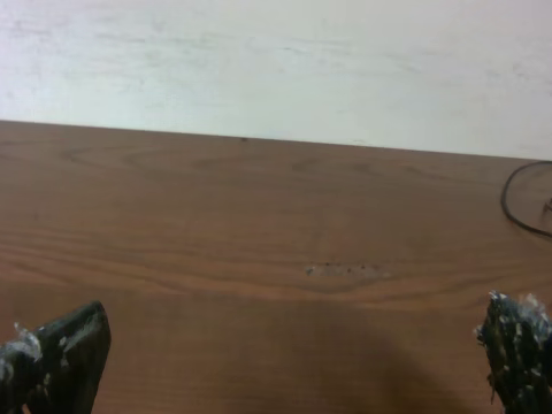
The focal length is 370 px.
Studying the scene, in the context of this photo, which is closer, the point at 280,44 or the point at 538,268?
the point at 538,268

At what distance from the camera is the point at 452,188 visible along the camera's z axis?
0.504 m

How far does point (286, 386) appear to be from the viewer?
255 mm

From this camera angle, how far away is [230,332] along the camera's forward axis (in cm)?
29.1

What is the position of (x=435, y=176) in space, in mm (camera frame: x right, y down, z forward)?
(229, -44, 528)

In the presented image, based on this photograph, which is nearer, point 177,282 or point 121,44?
point 177,282

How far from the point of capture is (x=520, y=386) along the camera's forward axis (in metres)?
0.080

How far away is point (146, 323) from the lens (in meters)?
0.295

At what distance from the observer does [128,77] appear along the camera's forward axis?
1.887 feet

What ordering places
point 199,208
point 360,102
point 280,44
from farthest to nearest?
point 360,102 → point 280,44 → point 199,208

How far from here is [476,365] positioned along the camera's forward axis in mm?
273

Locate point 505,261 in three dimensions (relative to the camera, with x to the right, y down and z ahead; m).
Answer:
(0.237, 0.056, 0.375)

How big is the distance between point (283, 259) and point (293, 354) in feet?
0.349

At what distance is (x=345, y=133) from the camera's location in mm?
604

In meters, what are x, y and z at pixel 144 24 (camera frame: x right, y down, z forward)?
(-0.187, -0.260, 0.534)

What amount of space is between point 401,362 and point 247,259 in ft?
0.537

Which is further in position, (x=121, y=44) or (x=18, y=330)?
(x=121, y=44)

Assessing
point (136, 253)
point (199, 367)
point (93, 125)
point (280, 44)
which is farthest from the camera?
point (93, 125)

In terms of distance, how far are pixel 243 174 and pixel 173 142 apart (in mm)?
150

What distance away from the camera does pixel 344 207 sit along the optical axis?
449 millimetres

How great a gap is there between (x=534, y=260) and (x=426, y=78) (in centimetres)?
30.6

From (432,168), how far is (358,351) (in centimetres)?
36.1

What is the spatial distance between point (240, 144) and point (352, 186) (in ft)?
0.649
